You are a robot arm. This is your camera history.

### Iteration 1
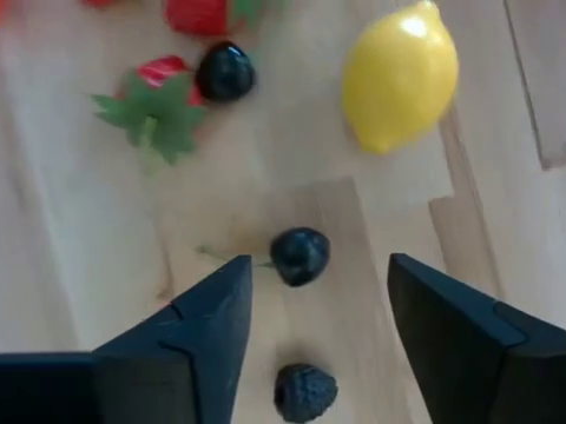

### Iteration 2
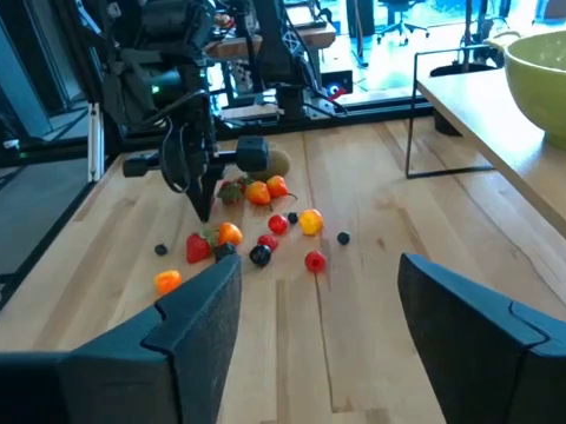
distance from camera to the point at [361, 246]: 0.453m
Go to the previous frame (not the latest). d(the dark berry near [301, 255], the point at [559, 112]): 0.138m
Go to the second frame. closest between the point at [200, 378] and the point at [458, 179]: The point at [200, 378]
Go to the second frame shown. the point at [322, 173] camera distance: 0.612m
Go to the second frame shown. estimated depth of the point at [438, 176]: 0.562m
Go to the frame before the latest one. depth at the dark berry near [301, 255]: 0.151m
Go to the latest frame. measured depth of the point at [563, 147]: 0.294m
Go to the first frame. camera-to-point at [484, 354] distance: 0.062m
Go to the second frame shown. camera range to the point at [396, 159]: 0.619m
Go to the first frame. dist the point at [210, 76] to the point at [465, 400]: 0.133m
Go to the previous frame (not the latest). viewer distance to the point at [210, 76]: 0.148m
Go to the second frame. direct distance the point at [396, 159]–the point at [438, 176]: 0.079m
